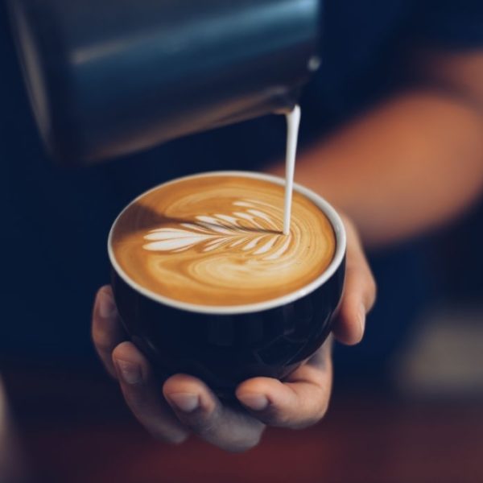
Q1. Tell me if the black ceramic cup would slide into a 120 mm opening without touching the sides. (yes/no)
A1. Yes

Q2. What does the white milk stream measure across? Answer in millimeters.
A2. 5 mm wide.

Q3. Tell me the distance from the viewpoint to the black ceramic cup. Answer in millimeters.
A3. About 391 mm.

